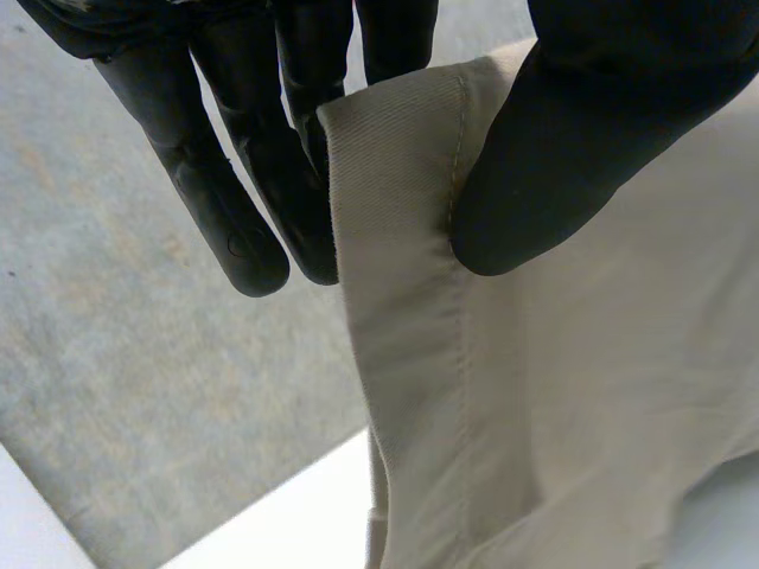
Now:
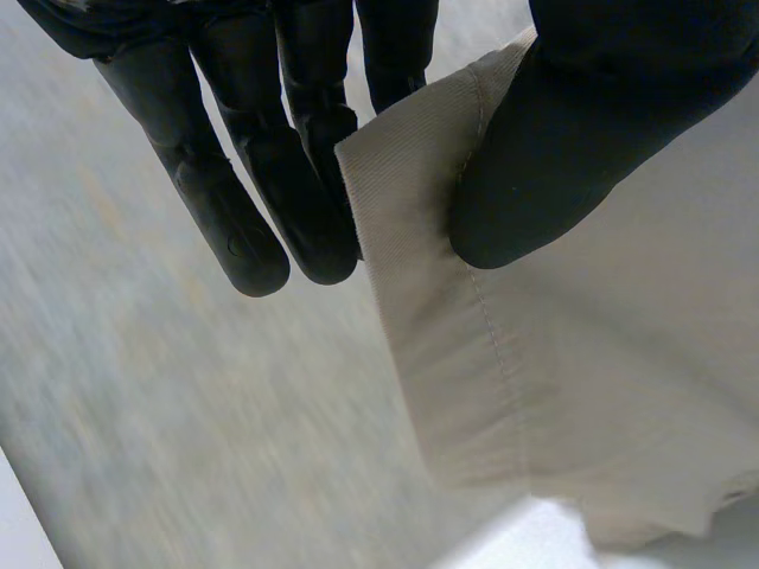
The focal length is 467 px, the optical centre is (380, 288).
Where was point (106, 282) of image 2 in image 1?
[39, 229]
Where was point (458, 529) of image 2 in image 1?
[339, 431]
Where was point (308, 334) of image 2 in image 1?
[228, 284]
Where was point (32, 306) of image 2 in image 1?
out of view
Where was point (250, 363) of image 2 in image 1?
[178, 305]
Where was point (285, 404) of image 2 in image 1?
[207, 340]
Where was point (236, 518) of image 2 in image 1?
[166, 426]
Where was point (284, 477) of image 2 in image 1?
[205, 395]
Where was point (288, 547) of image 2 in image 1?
[208, 446]
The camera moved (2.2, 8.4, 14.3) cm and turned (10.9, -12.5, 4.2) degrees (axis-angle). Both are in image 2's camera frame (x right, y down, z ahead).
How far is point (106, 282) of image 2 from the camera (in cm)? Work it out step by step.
In image 1: (39, 229)
Lens distortion: small
Without the rotation = (39, 229) rotated by (-10.9, 12.5, -4.2) degrees = (176, 339)
Parallax in x = 176 - 106 = 70 px
Pixels from centre = 176 - 380 = -204 px
Depth = (focal length × move right - pixels from centre × move ahead) / parallax = (467 × 2.2 - (-204) × 14.3) / 70 = (1027.4 - (-2917.2)) / 70 = 3944.6 / 70 = 56.4 cm
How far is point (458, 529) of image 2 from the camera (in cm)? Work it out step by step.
In image 1: (339, 431)
Lens distortion: small
Without the rotation = (339, 431) rotated by (-10.9, 12.5, -4.2) degrees = (458, 536)
Parallax in y = 536 - 529 = 7 px, too small to triangulate
Depth ≈ 56.8 cm
